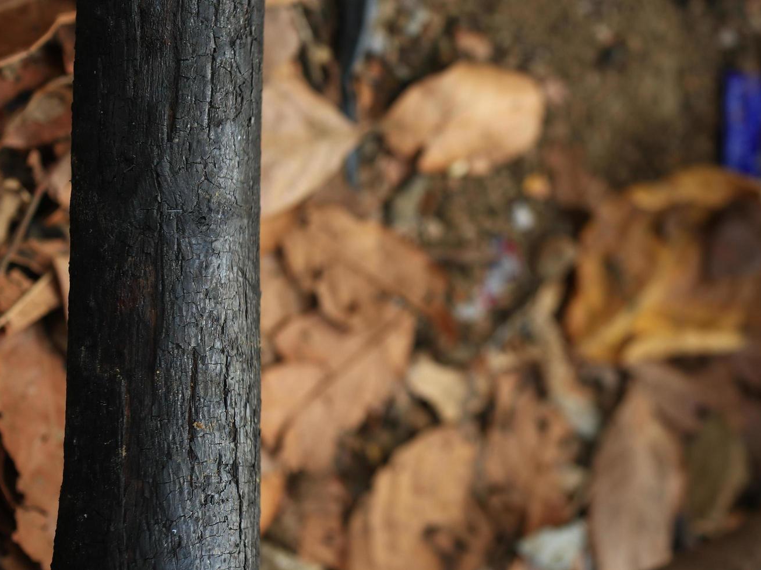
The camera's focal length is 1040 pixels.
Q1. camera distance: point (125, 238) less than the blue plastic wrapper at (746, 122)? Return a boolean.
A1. true

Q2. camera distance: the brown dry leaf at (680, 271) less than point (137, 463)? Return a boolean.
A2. false

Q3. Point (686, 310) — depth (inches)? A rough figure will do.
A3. The camera is 20 in from point (686, 310).

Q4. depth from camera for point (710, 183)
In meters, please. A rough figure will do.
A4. I'd say 0.50 m.

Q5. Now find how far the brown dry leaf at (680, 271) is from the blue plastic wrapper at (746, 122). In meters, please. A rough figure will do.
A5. They're about 0.09 m apart.

